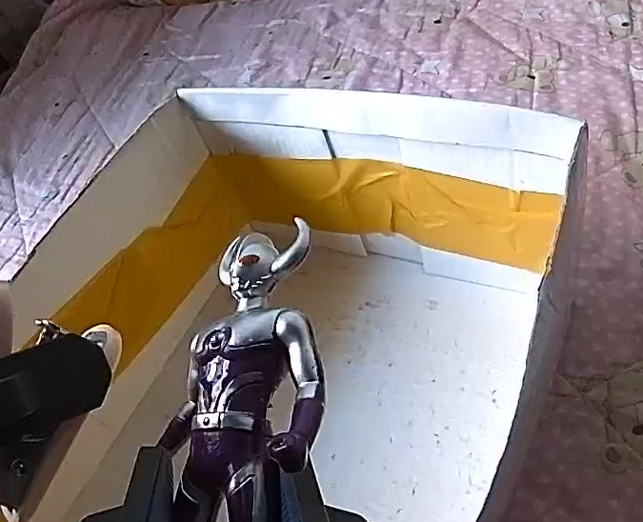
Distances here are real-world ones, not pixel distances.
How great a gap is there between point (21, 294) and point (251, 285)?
0.171 meters

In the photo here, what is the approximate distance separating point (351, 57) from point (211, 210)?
241mm

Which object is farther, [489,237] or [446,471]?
[489,237]

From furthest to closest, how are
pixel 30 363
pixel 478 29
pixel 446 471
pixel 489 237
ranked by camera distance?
1. pixel 478 29
2. pixel 489 237
3. pixel 446 471
4. pixel 30 363

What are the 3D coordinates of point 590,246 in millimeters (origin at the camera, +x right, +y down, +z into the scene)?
(159, -11, 321)

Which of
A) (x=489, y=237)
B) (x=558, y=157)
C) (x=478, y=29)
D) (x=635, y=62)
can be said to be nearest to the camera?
(x=558, y=157)

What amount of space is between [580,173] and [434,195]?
0.085 metres

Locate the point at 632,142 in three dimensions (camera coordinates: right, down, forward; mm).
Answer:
(219, -85, 362)

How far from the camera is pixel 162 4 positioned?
732 millimetres

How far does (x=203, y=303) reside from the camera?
370 millimetres

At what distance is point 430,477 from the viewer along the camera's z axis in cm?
26.1

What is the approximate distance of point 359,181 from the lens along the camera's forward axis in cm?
31.0

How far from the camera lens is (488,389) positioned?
0.282 m

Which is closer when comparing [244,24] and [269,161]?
[269,161]

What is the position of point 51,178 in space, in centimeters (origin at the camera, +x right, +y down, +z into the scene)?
(-26.7, -8.7, 54.2)

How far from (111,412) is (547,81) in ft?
1.295

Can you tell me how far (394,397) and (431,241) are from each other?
0.280 feet

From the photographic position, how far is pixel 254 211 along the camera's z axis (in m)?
0.380

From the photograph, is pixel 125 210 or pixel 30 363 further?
pixel 125 210

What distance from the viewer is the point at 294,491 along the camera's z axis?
10.2 cm

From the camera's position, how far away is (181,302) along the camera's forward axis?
0.355 metres

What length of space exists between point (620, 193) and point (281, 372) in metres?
0.300

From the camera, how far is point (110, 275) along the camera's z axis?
0.994 ft
